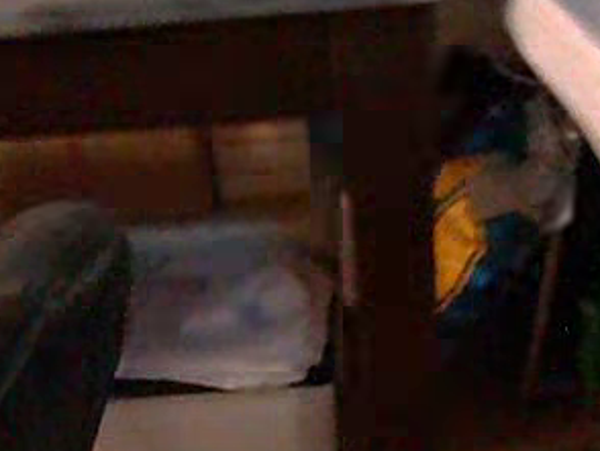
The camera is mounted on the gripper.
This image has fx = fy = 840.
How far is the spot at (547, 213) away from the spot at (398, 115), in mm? It comes to 367 millimeters.
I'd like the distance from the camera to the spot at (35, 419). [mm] The spot at (35, 419) sits about 74 millimeters away.
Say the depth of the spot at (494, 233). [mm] I'd estimate 808 millimeters.
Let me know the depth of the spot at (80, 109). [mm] Looks like 513 millimeters.
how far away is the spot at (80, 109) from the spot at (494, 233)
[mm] ~446 millimeters
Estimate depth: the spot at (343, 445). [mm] Approximately 1077 millimeters.
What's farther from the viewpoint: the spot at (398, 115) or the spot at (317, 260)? the spot at (317, 260)
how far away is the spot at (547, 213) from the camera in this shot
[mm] About 807 millimeters from the camera.
